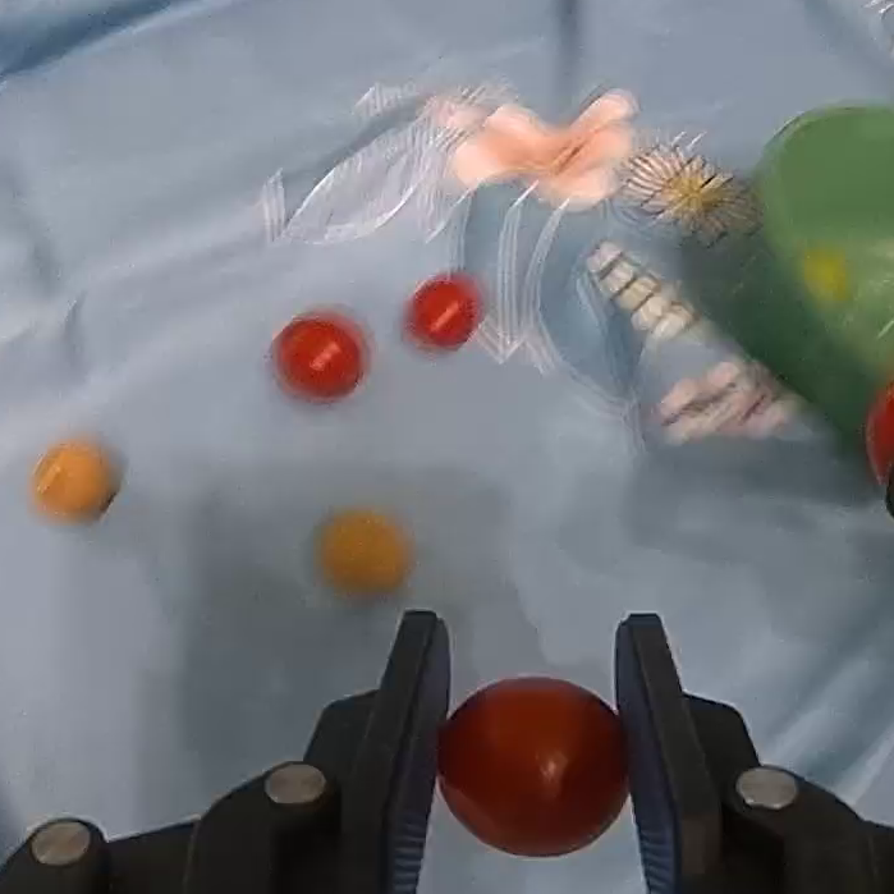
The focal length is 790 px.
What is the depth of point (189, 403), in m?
0.25
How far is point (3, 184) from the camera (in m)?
0.29
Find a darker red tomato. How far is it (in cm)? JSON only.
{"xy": [321, 352], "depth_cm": 24.6}
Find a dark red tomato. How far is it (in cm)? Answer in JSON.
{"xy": [535, 779], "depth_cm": 9.7}
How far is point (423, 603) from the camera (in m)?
0.22
